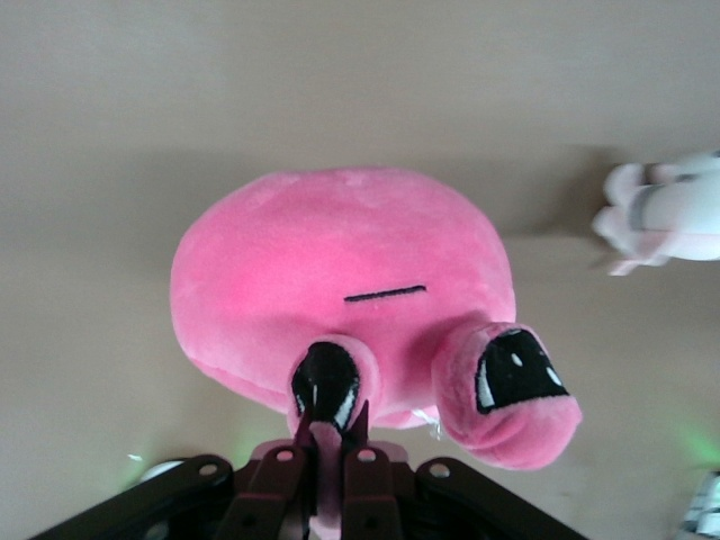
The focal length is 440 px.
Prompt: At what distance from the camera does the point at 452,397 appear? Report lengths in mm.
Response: The camera sees the point at 452,397 at a depth of 153 mm.

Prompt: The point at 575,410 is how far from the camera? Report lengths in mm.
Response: The distance from the camera to the point at 575,410 is 143 mm.

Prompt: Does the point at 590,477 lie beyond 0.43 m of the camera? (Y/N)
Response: Y.

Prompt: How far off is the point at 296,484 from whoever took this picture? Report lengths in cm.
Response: From the viewpoint of this photo, the point at 296,484 is 10.5 cm away.

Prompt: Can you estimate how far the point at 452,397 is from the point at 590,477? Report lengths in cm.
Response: In the real scene, the point at 590,477 and the point at 452,397 are separated by 82.4 cm, point to point.

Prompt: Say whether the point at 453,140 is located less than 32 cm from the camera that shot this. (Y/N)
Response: N.

